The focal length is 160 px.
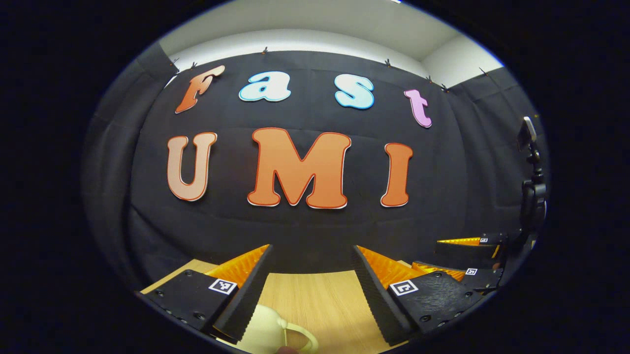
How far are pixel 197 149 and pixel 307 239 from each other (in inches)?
26.31

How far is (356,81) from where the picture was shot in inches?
24.85

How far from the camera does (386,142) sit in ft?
2.135

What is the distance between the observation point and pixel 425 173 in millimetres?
671

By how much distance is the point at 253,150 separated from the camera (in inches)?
23.31

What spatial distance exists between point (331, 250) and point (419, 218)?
1.620 feet

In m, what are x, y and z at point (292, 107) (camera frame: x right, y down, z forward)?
(-0.089, -0.356, 0.603)

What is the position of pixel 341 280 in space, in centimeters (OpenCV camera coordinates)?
(13.2, 52.6, 59.0)

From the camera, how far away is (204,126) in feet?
1.838

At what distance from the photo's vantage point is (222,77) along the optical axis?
554 millimetres

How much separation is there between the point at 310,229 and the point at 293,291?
315 mm

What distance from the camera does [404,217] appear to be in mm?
656

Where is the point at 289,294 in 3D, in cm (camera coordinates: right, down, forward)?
(-9.4, 49.6, 45.0)

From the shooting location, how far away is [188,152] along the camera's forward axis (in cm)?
55.2

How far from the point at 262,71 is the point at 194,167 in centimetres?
62.3

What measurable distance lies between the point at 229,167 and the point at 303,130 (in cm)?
35.4

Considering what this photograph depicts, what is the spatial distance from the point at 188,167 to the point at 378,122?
3.005ft

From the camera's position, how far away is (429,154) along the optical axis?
0.677 metres
